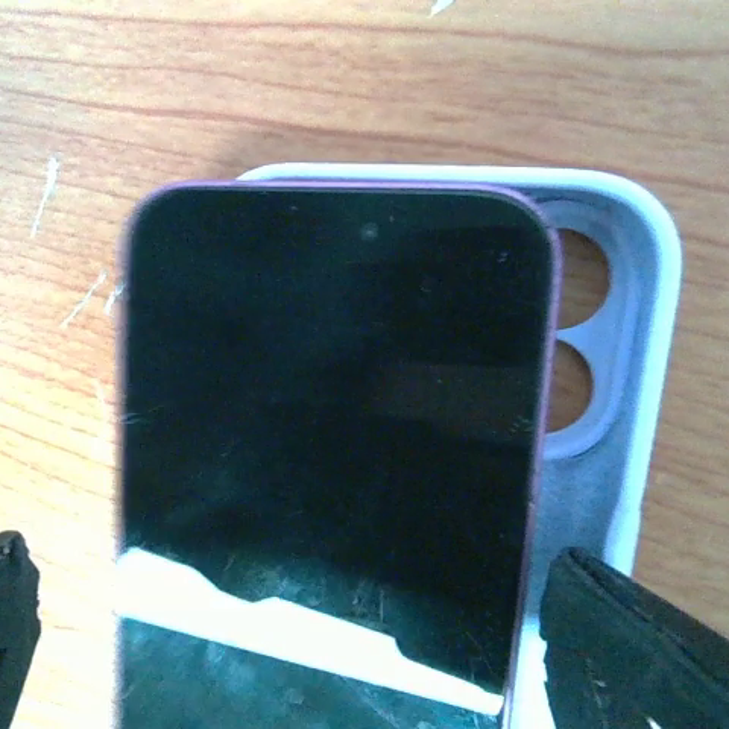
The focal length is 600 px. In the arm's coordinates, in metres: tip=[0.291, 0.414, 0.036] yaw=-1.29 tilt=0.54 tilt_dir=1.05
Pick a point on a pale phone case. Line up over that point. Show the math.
Pale phone case: pixel (628, 348)
Going straight down, the gripper lands at: (306, 551)
Offset right in the image ≈ 0.048 m
Offset up in the image ≈ 0.034 m
Image right, in the arm's axes = (cos(yaw), sin(yaw)) = (cos(-1.29), sin(-1.29)) = (0.277, -0.961)
Image up, in the arm's axes = (-sin(yaw), cos(yaw)) = (0.961, 0.277)
Move = offset right × image right + offset up × image up = 0.048 × (0.277, -0.961) + 0.034 × (0.961, 0.277) = (0.046, -0.037) m
Target = tip + move = (0.291, 0.414) + (0.046, -0.037) = (0.337, 0.377) m
Distance to move = √(0.046² + (-0.037)²) = 0.059 m
Lined up before moving (within 0.02 m)? 0.059 ≥ 0.02, so no
